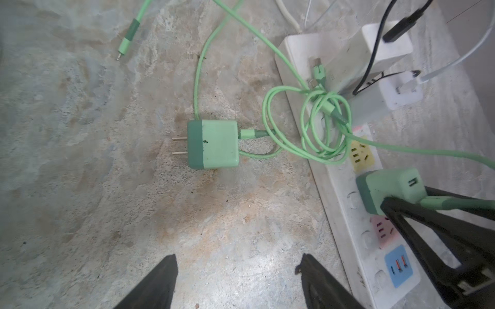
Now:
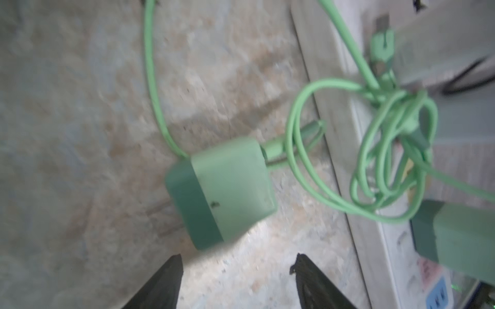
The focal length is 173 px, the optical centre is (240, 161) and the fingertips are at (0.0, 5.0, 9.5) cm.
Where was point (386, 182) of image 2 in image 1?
[322, 140]
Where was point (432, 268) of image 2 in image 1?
[388, 232]
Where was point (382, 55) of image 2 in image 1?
[318, 77]
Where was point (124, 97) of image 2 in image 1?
[185, 96]
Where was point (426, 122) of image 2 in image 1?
[344, 110]
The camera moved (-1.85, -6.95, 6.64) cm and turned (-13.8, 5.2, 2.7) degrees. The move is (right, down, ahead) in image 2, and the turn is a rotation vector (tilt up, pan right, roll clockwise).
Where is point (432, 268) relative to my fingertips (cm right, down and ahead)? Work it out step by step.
Match in image 1: (388, 232)
Lens distortion: small
With the camera's turn undone = (388, 232) rotated by (13.8, -5.2, -2.7) degrees = (357, 178)
Disparity in y = 178 - 268 = -90 px
Pixels from centre = 178 - 161 = 17 px
Depth = (focal length * move down - pixels from centre * move ahead) / disparity = (173 * (-6.95) - 17 * 6.64) / (-90) = (-1202.35 - 112.88) / (-90) = -1315.23 / (-90) = 14.6 cm
Right of the camera: about 16.3 cm
Down from the camera: about 8.4 cm
Offset = (right, down, depth) - fingertips = (16.3, 8.4, 14.6) - (0.0, 5.0, 9.5) = (16.3, 3.4, 5.1) cm
Between the fingers? no
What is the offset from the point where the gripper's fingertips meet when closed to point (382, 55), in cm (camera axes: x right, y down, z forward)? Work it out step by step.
Match in image 1: (318, 77)
Lens distortion: small
With the camera's turn undone = (318, 77) rotated by (13.8, -5.2, -2.7) degrees = (305, 18)
Disparity in x = 305 - 382 = -77 px
Pixels from centre = 305 - 240 = 65 px
Depth = (focal length * move right - pixels from centre * move ahead) / disparity = (173 * (-1.85) - 65 * 6.64) / (-77) = (-320.05 - 431.6) / (-77) = -751.65 / (-77) = 9.8 cm
Right of the camera: about 8.0 cm
Down from the camera: about -5.6 cm
Offset = (right, down, depth) - fingertips = (8.0, -5.6, 9.8) - (0.0, 5.0, 9.5) = (8.0, -10.6, 0.3) cm
Between the fingers? no
